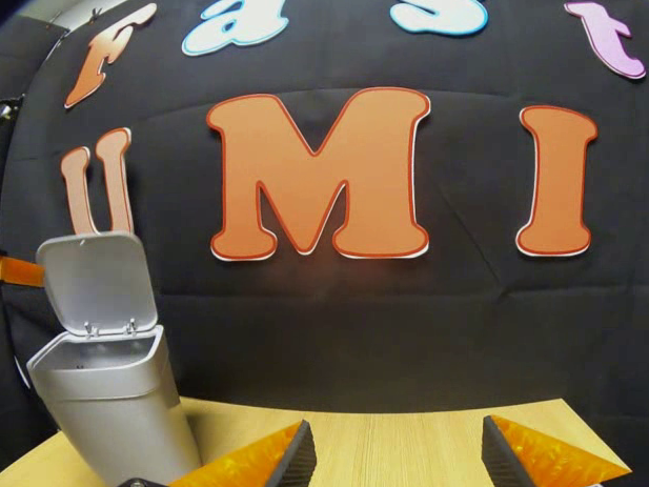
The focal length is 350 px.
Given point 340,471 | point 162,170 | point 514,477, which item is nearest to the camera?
point 514,477

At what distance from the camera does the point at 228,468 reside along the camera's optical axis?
0.313 feet

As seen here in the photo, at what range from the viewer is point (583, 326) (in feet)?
1.654

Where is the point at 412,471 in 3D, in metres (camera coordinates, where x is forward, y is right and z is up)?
(0.413, 0.126, -0.415)

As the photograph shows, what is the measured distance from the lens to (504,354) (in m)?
0.537

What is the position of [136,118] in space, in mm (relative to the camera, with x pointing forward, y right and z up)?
(560, -386, 289)

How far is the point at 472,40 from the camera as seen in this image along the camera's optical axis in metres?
0.469

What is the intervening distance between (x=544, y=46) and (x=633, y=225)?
1.462 feet

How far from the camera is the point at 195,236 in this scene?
580mm

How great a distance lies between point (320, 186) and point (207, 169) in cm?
20.7

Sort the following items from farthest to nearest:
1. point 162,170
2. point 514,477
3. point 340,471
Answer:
1. point 162,170
2. point 340,471
3. point 514,477

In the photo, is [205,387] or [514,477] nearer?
[514,477]

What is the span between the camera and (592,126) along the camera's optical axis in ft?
1.485

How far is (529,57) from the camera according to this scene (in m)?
0.455

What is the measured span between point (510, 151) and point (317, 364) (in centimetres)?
55.4

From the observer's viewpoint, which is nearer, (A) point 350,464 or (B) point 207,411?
(A) point 350,464

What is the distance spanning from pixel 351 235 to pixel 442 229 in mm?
148

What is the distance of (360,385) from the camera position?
58.6 centimetres

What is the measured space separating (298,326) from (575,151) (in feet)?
2.050

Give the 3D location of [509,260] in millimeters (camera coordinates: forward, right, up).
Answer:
(514, 314, -27)

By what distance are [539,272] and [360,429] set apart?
47.9 cm

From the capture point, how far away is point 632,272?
471 mm
